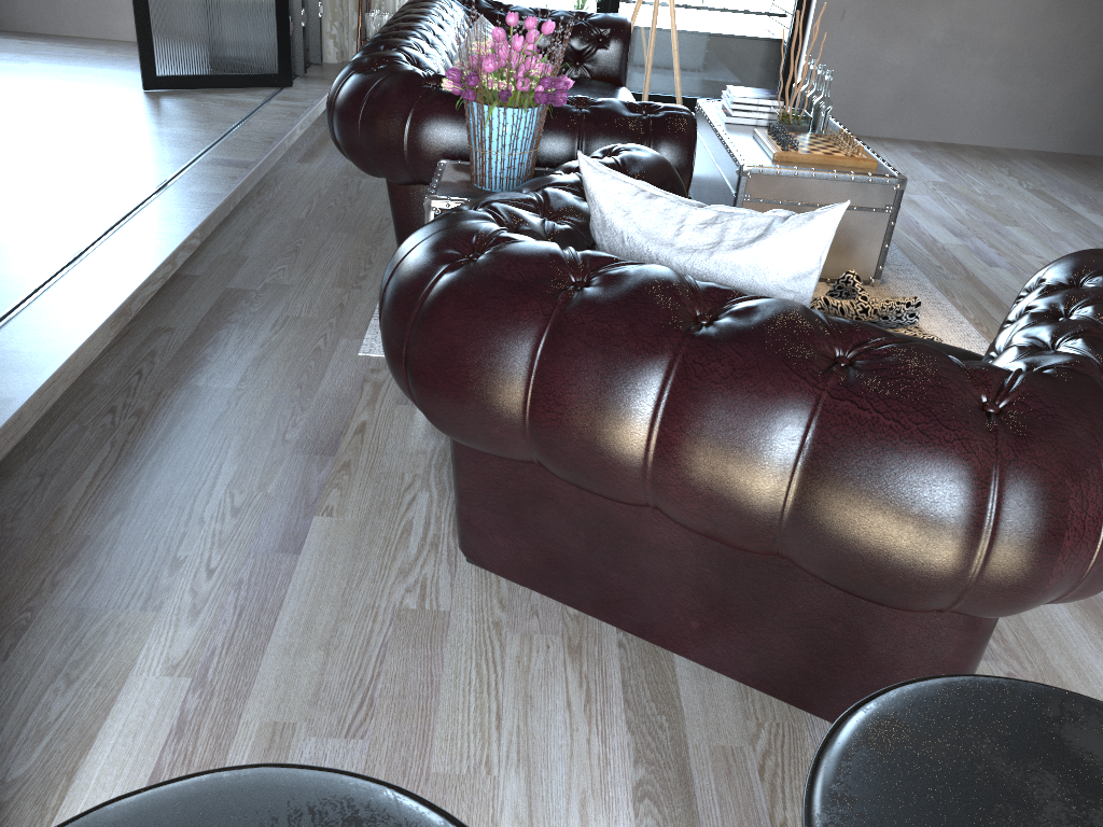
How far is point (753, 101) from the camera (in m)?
4.479
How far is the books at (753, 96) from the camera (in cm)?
447.8
